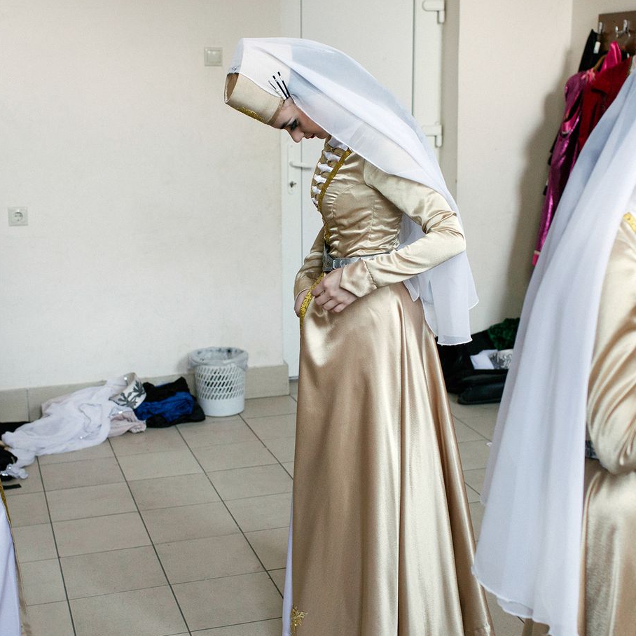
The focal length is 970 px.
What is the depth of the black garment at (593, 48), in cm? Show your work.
Opposite edges: (595, 31), (582, 71)
True size ≈ 21.2 cm
Size in the image = √((595 - 582)² + (71 - 31)²) = 42 px
Depth = focal length × true size / size in the image = 970 × 21.2 / 42 = 489.6 cm
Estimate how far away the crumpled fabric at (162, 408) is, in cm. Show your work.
Opposite edges: (135, 415), (195, 400)
True size ≈ 29.4 cm
Size in the image = √((195 - 135)² + (415 - 400)²) = 62 px
Depth = focal length × true size / size in the image = 970 × 29.4 / 62 = 460.0 cm
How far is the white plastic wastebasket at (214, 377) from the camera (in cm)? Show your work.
Opposite edges: (217, 347), (217, 417)
True size ≈ 34.4 cm
Size in the image = 417 - 347 = 70 px
Depth = focal length × true size / size in the image = 970 × 34.4 / 70 = 476.7 cm
